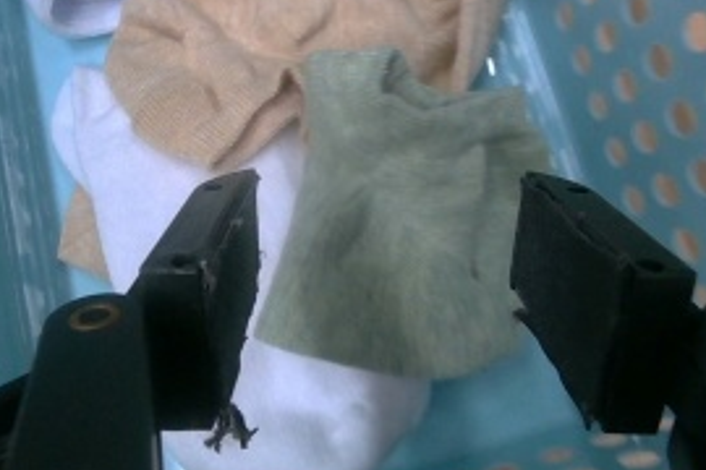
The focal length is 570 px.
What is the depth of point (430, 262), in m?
0.145
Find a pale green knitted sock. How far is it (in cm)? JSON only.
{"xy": [390, 301], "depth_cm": 14.2}
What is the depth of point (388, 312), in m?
0.142
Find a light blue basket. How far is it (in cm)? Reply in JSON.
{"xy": [649, 50], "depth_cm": 14.1}
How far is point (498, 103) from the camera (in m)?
0.151
